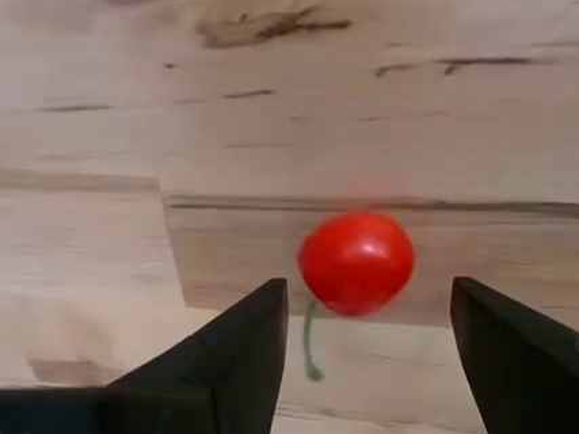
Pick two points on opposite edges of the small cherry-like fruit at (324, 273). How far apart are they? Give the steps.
Real span ≈ 2.3 cm
Opposite edges: (300, 251), (368, 313)
Apparent span = √((368 - 300)² + (313 - 251)²) = 92 px
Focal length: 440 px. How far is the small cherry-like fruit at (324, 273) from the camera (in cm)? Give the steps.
Depth = focal length · real span / apparent span = 440 · 2.3 / 92 = 11.0 cm
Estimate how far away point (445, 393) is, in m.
0.143
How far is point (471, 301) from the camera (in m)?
0.092
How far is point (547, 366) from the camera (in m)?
0.066
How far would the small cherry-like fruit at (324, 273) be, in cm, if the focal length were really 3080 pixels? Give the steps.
Depth = focal length · real span / apparent span = 3080 · 2.3 / 92 = 77.0 cm
